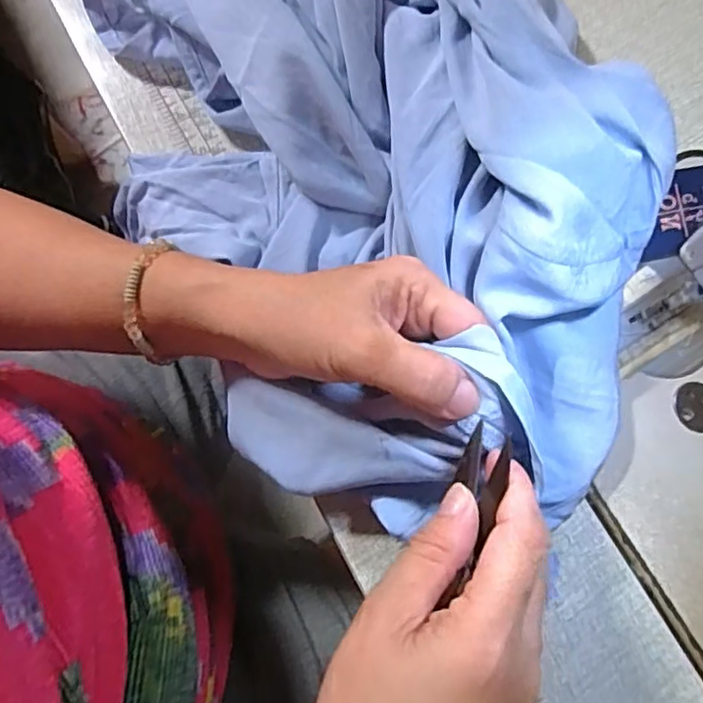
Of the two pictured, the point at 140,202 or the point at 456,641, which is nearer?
the point at 456,641

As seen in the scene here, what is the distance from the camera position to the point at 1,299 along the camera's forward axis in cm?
28.4

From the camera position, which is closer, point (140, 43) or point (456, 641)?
point (456, 641)

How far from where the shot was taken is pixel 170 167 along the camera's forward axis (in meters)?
0.323

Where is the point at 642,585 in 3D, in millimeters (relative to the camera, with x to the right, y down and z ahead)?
(139, 107, 309)

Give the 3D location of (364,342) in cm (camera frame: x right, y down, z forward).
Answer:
(0.6, -0.6, 24.1)

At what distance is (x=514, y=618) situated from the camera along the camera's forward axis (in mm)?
210

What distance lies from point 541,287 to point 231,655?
333 millimetres

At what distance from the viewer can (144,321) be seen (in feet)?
0.917

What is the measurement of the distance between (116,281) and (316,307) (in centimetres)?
9.6

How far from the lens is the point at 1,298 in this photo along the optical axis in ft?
0.932

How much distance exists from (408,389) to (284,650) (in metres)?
0.302

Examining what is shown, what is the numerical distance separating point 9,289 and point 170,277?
0.075 metres

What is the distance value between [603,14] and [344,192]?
0.213 m

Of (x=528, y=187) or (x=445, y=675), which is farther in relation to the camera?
(x=528, y=187)

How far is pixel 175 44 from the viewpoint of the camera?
1.051 feet

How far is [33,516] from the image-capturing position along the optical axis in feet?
1.009

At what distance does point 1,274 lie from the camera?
282mm

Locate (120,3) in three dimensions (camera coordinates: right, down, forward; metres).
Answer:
(-0.134, -0.203, 0.332)

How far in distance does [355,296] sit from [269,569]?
0.311m

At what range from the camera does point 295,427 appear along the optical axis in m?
0.288

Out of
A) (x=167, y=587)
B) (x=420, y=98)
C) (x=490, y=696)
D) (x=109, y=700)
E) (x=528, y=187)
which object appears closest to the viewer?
(x=490, y=696)

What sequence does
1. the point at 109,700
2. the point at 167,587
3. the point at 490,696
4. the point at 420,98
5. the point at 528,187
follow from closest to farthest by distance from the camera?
the point at 490,696 < the point at 528,187 < the point at 420,98 < the point at 109,700 < the point at 167,587
